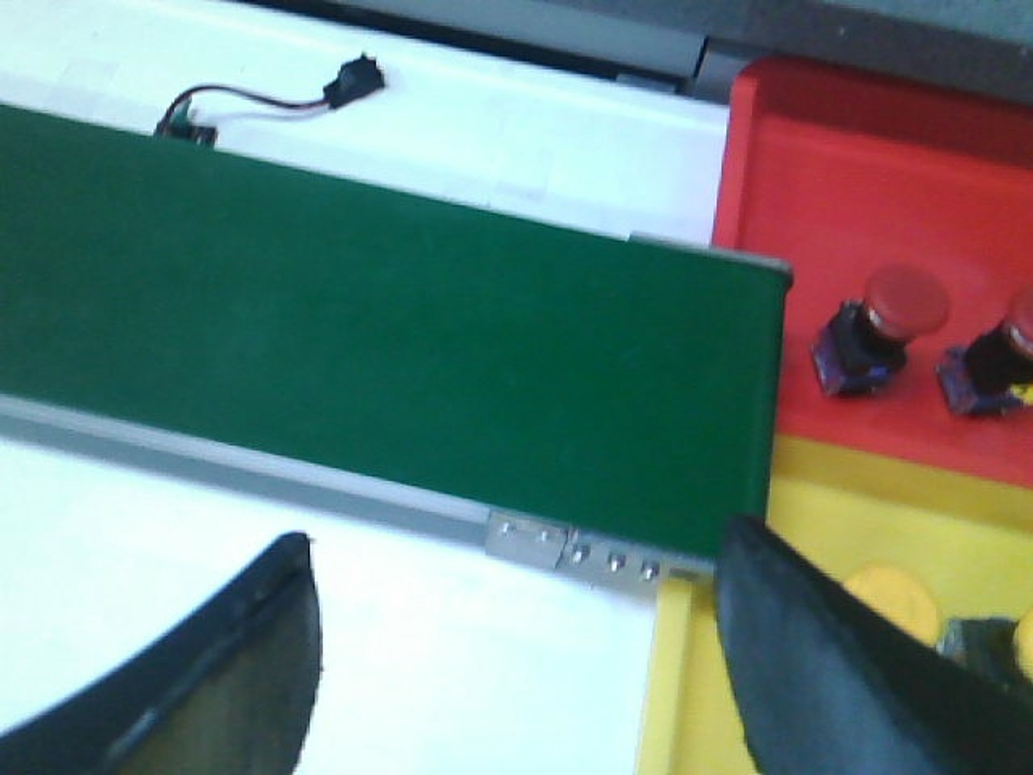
Q1. Measured side to side, is the red button at pixel (909, 302) larger than 2 cm?
A1. Yes

Q2. Which is at less depth: the yellow tray at pixel (851, 507) or the yellow button at pixel (883, 588)?
A2. yellow button

